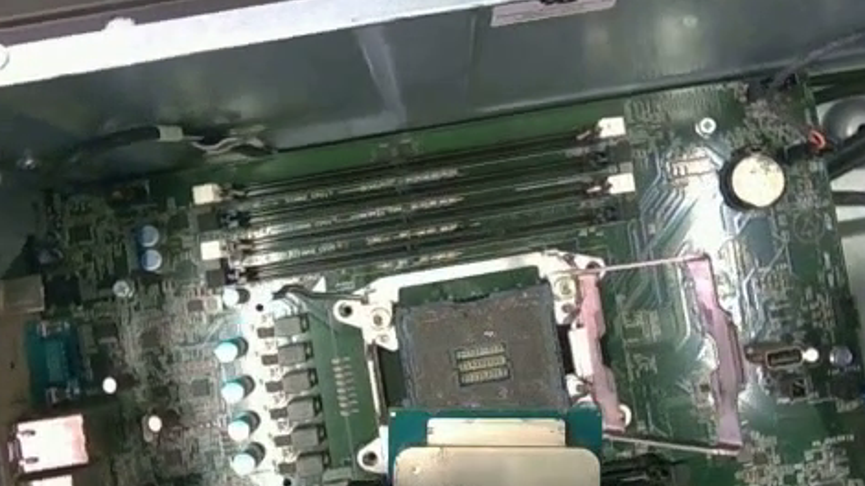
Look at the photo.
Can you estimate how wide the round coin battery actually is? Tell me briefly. The round coin battery: about 0.025 meters.
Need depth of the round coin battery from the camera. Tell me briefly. Around 0.275 meters.
